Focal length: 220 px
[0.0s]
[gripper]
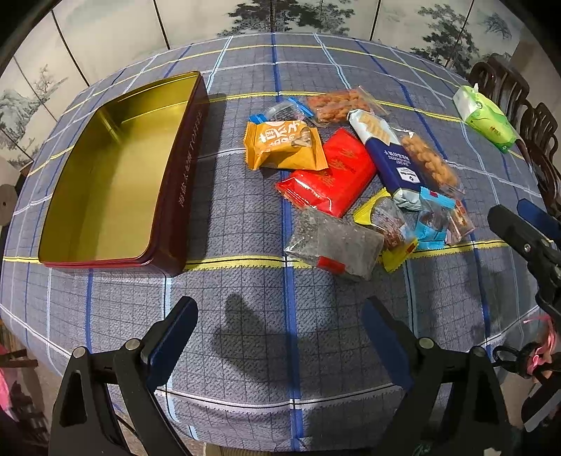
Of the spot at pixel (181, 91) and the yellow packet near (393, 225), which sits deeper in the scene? spot at pixel (181, 91)
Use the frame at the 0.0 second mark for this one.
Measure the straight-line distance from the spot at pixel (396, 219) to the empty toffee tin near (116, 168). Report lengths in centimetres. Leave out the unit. 30.8
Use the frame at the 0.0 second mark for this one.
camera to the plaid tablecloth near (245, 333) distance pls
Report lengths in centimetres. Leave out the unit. 13.9
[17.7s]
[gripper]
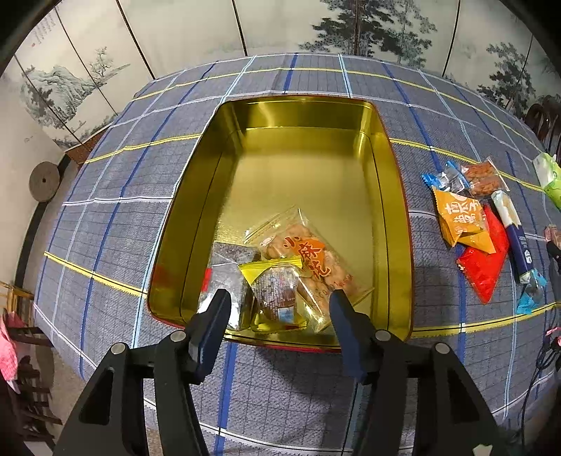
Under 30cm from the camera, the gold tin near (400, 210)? yes
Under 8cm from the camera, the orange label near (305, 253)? no
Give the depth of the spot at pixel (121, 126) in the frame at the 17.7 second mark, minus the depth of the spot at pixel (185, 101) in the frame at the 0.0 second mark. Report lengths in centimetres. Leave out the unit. 10.7
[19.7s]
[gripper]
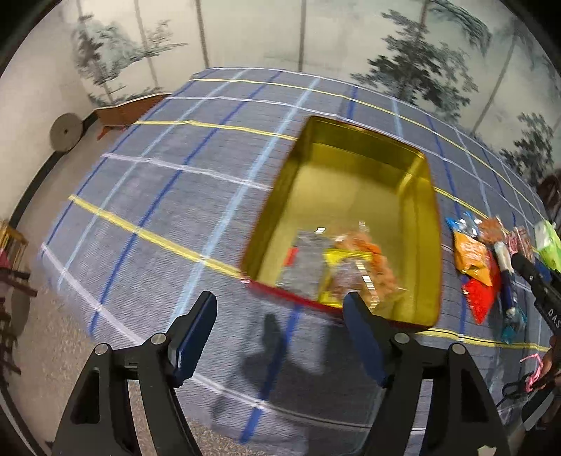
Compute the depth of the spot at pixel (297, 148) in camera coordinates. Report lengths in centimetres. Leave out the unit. 24.9
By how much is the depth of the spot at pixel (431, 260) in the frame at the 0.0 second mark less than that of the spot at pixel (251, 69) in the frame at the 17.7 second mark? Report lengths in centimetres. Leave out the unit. 18.6
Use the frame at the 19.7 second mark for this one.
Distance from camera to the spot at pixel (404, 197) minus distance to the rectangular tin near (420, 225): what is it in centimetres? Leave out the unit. 3.6
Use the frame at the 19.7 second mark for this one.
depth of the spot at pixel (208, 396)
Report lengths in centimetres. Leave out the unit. 14.6
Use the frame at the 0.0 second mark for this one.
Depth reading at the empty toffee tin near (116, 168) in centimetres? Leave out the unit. 20.3
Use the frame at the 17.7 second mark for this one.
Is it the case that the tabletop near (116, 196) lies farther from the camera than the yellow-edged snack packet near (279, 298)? yes
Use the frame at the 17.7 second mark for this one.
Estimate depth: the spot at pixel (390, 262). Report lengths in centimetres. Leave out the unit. 15.8
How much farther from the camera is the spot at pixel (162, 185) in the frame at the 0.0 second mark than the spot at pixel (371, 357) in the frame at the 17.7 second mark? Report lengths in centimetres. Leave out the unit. 6.5
